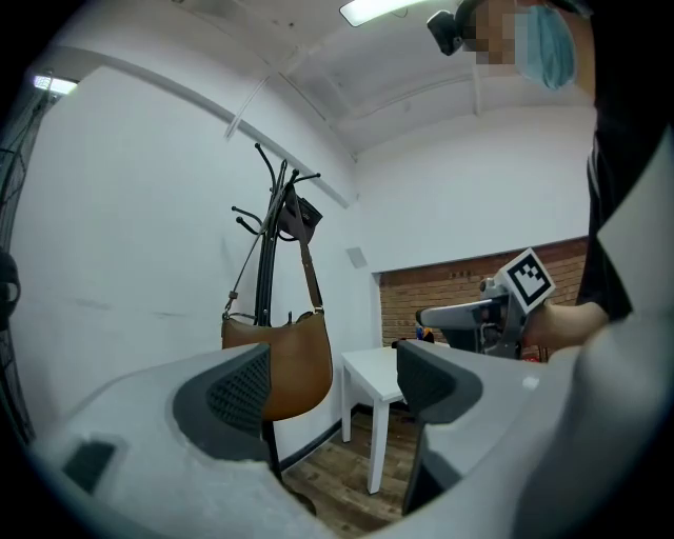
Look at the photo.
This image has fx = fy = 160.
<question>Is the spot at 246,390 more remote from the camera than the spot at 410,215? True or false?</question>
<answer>false</answer>
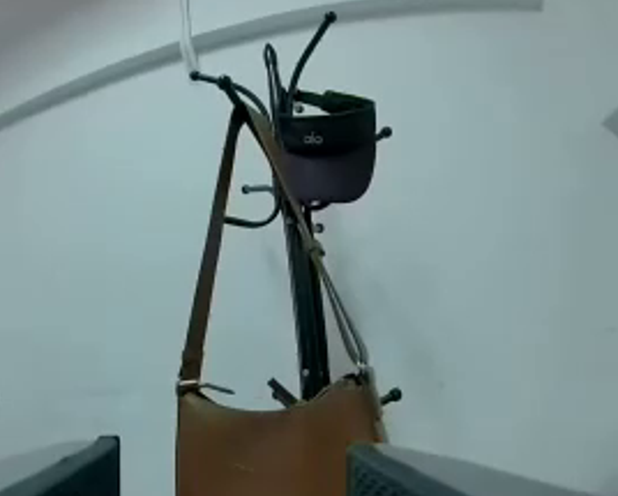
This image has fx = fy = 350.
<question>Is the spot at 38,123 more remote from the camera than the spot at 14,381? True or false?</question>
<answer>true</answer>
